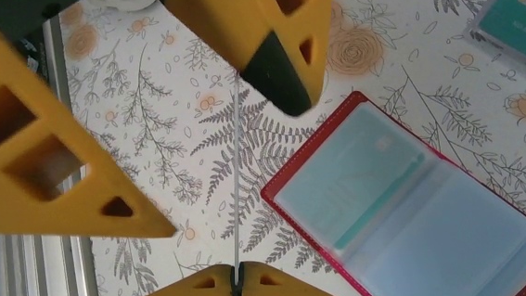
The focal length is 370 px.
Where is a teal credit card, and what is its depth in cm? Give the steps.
Pixel: (367, 160)
Endpoints: (305, 227), (399, 127)
Span in the image = √((399 − 305)² + (227 − 127)²) = 137 px
Actual span ≈ 9.4 cm
Depth = focal length × actual span / span in the image = 370 × 9.4 / 137 = 25.4 cm
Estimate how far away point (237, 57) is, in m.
0.104
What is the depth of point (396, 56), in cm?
27.2
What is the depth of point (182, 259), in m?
0.279
